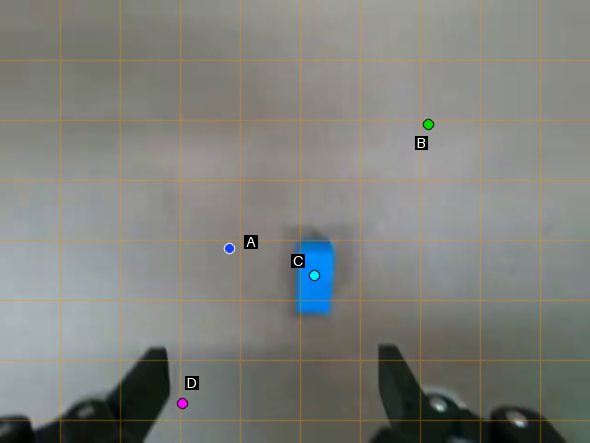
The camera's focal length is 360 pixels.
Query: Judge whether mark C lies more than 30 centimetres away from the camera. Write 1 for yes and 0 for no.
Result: 0
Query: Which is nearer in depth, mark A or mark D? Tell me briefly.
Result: mark A
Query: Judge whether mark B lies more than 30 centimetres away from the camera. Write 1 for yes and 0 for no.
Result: 0
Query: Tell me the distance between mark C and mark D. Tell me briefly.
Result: 14.9 centimetres or so.
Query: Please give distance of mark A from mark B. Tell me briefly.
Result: roughly 14.2 centimetres
